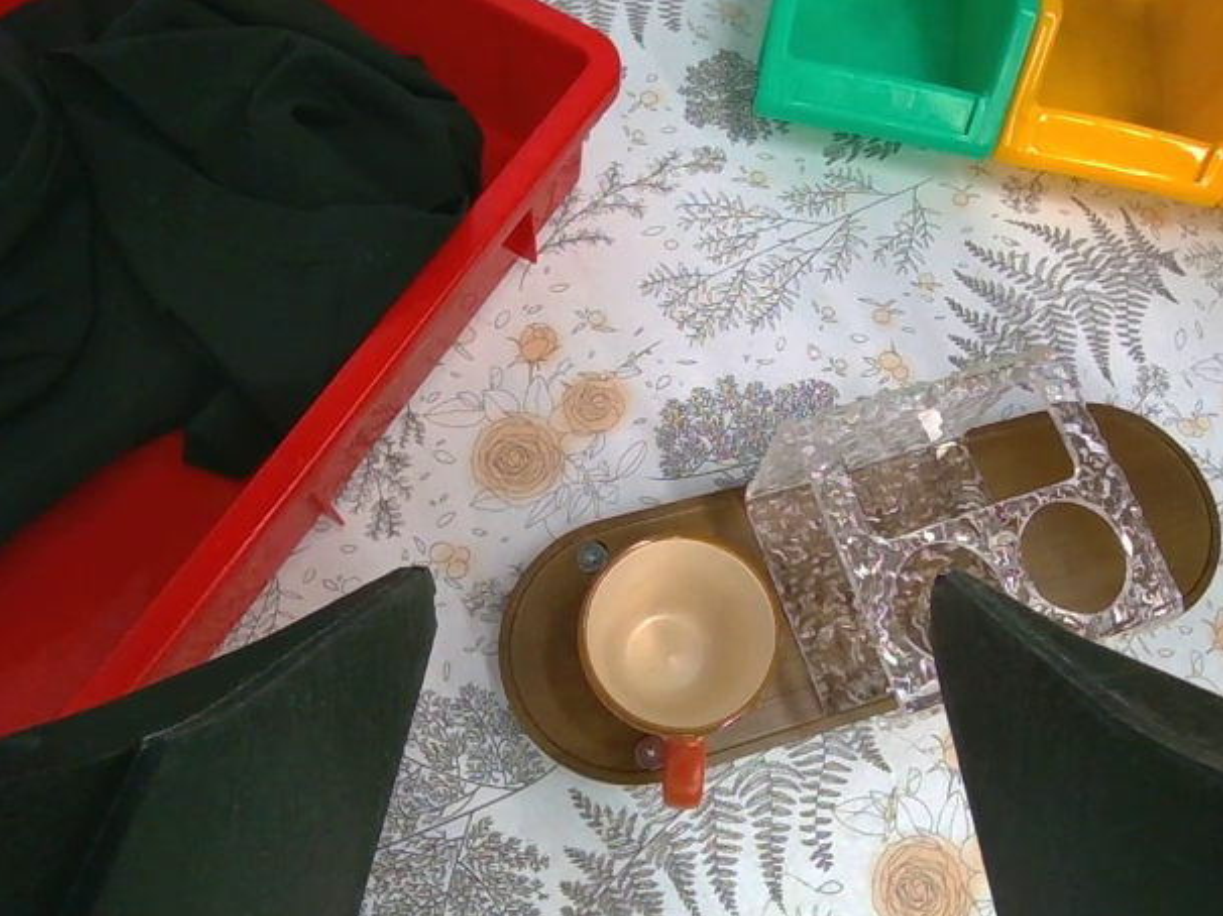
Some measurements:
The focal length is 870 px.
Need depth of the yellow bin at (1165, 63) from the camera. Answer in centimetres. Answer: approximately 48.2 cm
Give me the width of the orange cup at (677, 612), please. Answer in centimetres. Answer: approximately 6.1 cm
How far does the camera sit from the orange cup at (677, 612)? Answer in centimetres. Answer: approximately 28.0 cm
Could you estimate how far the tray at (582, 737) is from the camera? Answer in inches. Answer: approximately 12.2 in
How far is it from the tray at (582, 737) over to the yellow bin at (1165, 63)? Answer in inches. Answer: approximately 18.8 in
